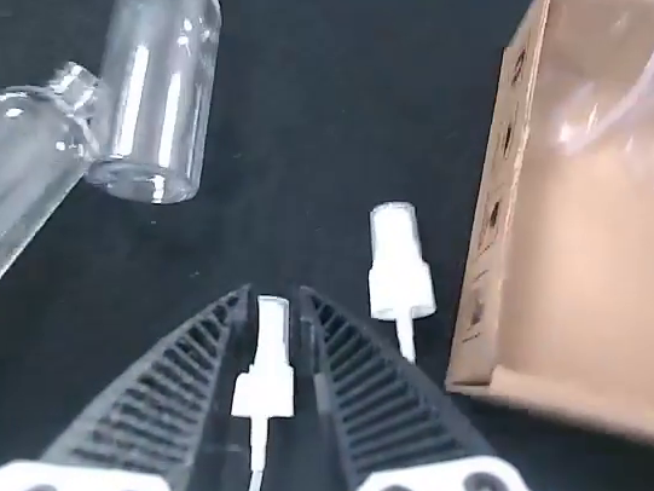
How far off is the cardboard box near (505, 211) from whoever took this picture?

The cardboard box near (505, 211) sits about 16.9 centimetres away.

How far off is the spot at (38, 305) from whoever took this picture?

The spot at (38, 305) sits about 20.4 centimetres away.

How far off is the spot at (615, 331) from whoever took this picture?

The spot at (615, 331) sits about 20.6 centimetres away.

